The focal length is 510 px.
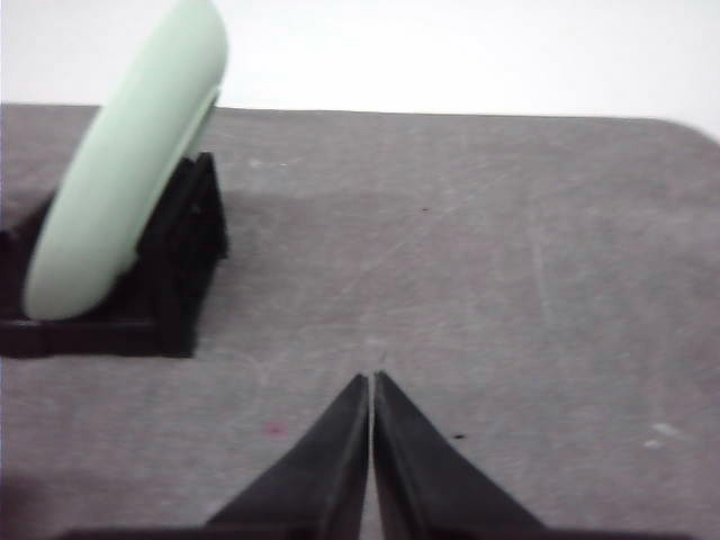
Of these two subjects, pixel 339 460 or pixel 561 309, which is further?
pixel 561 309

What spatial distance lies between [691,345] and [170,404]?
30.1cm

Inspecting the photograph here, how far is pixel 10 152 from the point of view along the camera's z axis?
543 millimetres

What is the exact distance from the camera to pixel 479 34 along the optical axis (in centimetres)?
62.3

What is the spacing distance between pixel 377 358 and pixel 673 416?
15.7cm

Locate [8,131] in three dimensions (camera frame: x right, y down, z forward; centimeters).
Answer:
(-42.2, -16.1, 59.4)

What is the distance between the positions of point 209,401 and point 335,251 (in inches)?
6.33

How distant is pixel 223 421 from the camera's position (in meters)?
0.256

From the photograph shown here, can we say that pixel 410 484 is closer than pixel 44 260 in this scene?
Yes

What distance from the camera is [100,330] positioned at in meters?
0.282

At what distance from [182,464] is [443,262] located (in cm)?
22.4

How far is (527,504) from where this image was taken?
222 mm

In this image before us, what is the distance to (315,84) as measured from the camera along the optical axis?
2.182ft

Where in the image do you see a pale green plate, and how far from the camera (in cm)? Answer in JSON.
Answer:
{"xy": [124, 158], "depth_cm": 20.8}

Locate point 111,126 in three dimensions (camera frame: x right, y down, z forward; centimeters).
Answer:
(-10.1, -5.5, 20.0)

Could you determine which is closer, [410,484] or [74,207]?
[410,484]

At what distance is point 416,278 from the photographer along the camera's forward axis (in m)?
0.363

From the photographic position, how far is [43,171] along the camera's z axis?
1.652ft
